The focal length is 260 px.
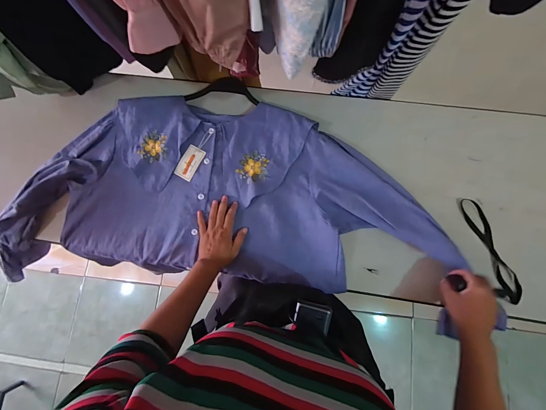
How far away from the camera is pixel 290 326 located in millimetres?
381

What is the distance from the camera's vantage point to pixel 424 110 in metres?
0.59

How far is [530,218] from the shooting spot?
584 millimetres

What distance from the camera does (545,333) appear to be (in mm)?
1186

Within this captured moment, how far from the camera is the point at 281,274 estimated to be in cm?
57.1

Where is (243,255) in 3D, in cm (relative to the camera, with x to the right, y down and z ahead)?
(-6.5, 11.1, 57.4)

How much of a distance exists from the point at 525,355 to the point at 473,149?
1207mm

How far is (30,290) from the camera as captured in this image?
50.13 inches

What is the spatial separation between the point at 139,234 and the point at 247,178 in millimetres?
276

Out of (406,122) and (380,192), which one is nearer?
(380,192)

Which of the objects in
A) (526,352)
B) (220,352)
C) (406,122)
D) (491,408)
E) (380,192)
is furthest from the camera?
(526,352)

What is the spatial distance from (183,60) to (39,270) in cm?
134.4

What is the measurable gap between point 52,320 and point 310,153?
1.47 meters

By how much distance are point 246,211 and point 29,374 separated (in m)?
1.55

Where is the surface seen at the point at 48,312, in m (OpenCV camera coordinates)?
(-1.086, 0.516, 1.245)

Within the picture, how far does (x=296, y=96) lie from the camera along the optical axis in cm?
69.5

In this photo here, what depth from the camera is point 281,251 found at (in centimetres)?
57.7

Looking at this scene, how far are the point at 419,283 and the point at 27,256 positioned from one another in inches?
38.08

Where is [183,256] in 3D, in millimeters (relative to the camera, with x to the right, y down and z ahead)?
(-199, 113, 577)

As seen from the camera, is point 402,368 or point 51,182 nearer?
point 51,182

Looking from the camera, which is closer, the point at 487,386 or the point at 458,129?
the point at 487,386

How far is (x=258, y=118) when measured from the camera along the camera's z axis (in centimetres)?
60.8

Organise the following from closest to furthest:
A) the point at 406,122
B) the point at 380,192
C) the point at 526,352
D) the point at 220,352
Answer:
the point at 220,352 < the point at 380,192 < the point at 406,122 < the point at 526,352
